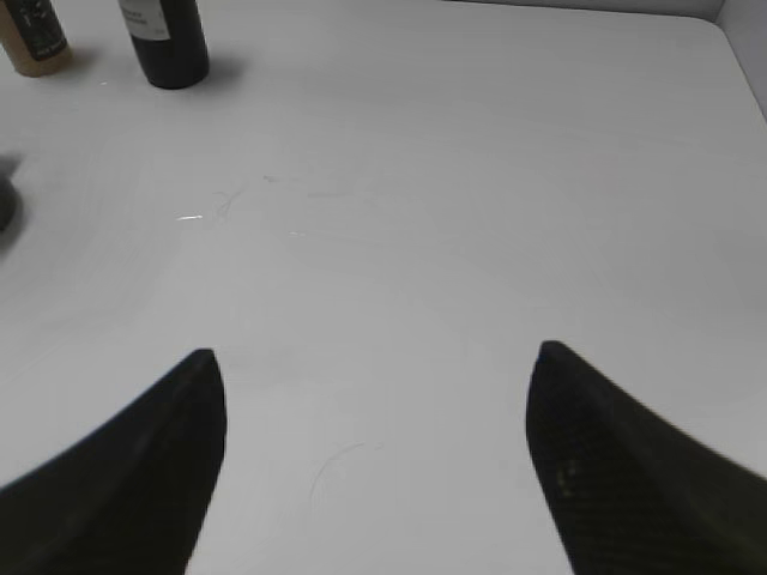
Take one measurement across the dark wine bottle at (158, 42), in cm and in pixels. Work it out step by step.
Real size ≈ 5.8 cm
Edges: (134, 48), (203, 32)
Size in pixels = √((203 − 134)² + (48 − 32)²) = 71 px
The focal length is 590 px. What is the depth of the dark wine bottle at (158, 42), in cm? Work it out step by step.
Depth = focal length × real size ÷ size in pixels = 590 × 5.8 ÷ 71 = 48.2 cm
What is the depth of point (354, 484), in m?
0.31
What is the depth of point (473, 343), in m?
0.36
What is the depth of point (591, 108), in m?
0.51
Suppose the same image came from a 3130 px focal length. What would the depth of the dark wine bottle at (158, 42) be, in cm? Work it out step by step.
Depth = focal length × real size ÷ size in pixels = 3130 × 5.8 ÷ 71 = 255.7 cm
